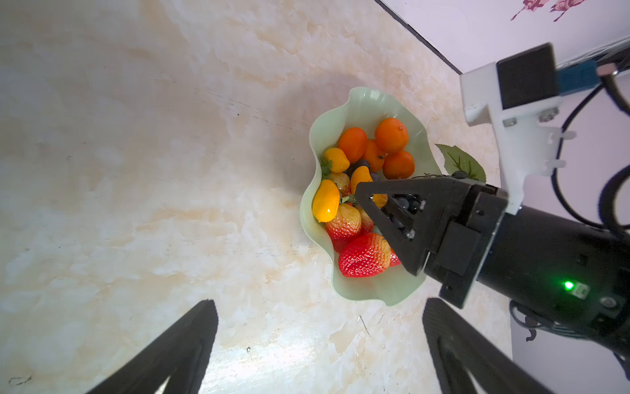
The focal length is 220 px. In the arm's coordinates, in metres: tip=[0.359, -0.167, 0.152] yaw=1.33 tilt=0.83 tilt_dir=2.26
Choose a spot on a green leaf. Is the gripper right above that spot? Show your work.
Green leaf: at (458, 160)
Spot straight below the gripper: (234, 266)
Offset right in the picture: about 0.247 m
Offset up in the picture: about 0.111 m
Picture right, in the arm's axes = (cos(yaw), sin(yaw)) = (cos(1.33), sin(1.33)) = (0.238, 0.971)
Picture up, in the arm's axes = (-sin(yaw), cos(yaw)) = (-0.971, 0.238)
Move = offset right * picture right + offset up * picture up = 0.247 * (0.238, 0.971) + 0.111 * (-0.971, 0.238) = (-0.049, 0.266) m
New position = tip + move = (0.359, -0.167) + (-0.049, 0.266) = (0.310, 0.099) m
Distance to move = sqrt((-0.049)^2 + 0.266^2) = 0.270 m
Lined up (within 0.02 m)? 0.270 >= 0.02, so no
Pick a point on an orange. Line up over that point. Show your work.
Orange: at (392, 136)
Spot straight below the gripper: (234, 266)
Offset right in the picture: about 0.161 m
Offset up in the picture: about 0.135 m
Picture right, in the arm's axes = (cos(yaw), sin(yaw)) = (cos(1.33), sin(1.33)) = (0.238, 0.971)
Picture up, in the arm's axes = (-sin(yaw), cos(yaw)) = (-0.971, 0.238)
Move = offset right * picture right + offset up * picture up = 0.161 * (0.238, 0.971) + 0.135 * (-0.971, 0.238) = (-0.093, 0.188) m
New position = tip + move = (0.359, -0.167) + (-0.093, 0.188) = (0.266, 0.021) m
Distance to move = sqrt((-0.093)^2 + 0.188^2) = 0.210 m
Lined up before moving (within 0.02 m)? 0.210 >= 0.02, so no
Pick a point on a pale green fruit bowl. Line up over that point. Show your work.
Pale green fruit bowl: at (370, 105)
Spot straight below the gripper: (234, 266)
Offset right in the picture: about 0.134 m
Offset up in the picture: about 0.167 m
Picture right, in the arm's axes = (cos(yaw), sin(yaw)) = (cos(1.33), sin(1.33)) = (0.238, 0.971)
Picture up, in the arm's axes = (-sin(yaw), cos(yaw)) = (-0.971, 0.238)
Move = offset right * picture right + offset up * picture up = 0.134 * (0.238, 0.971) + 0.167 * (-0.971, 0.238) = (-0.130, 0.170) m
New position = tip + move = (0.359, -0.167) + (-0.130, 0.170) = (0.229, 0.003) m
Distance to move = sqrt((-0.130)^2 + 0.170^2) = 0.214 m
Lined up before moving (within 0.02 m)? 0.214 >= 0.02, so no
